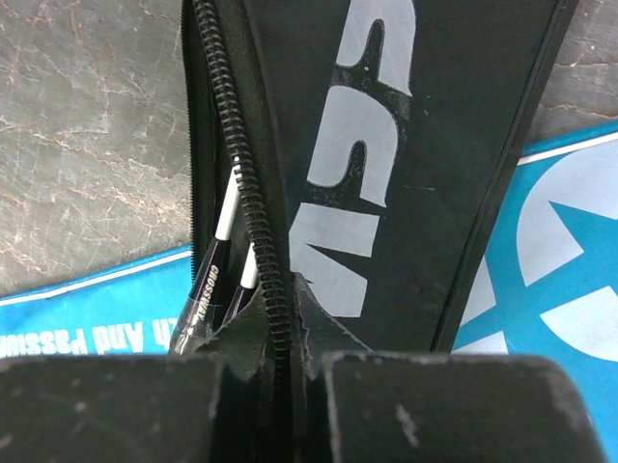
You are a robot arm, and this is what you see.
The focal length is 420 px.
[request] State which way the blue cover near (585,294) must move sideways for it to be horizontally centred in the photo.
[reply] left
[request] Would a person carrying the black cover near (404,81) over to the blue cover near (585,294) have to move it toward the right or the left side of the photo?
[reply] right
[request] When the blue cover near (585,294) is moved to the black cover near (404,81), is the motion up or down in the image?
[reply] up
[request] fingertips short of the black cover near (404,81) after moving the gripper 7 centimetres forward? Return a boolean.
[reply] true
